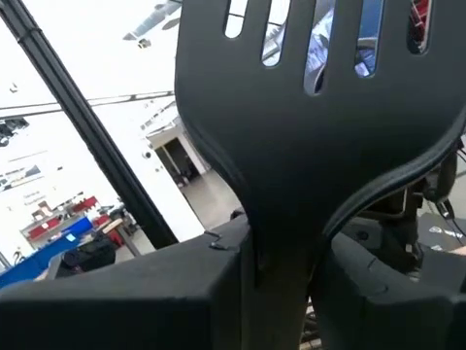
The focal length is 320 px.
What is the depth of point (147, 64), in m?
4.040
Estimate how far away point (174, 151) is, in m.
4.746
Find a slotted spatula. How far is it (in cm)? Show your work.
Pixel: (312, 155)
Endpoints: (186, 129), (461, 129)
Size in the image = 461 - 186 = 275 px
Physical size: about 6.3 cm
Depth = focal length * physical size / size in the image = 320 * 6.3 / 275 = 7.3 cm
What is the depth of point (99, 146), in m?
0.550
